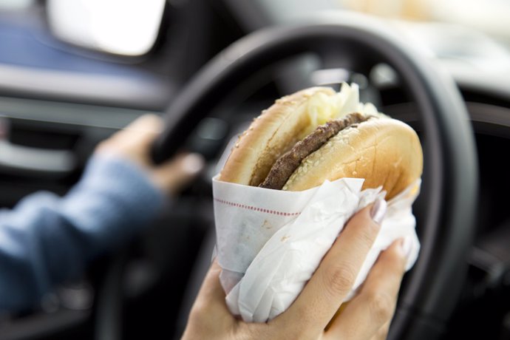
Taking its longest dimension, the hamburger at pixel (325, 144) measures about 4.0 inches.
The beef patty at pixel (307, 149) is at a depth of 20.6 inches.
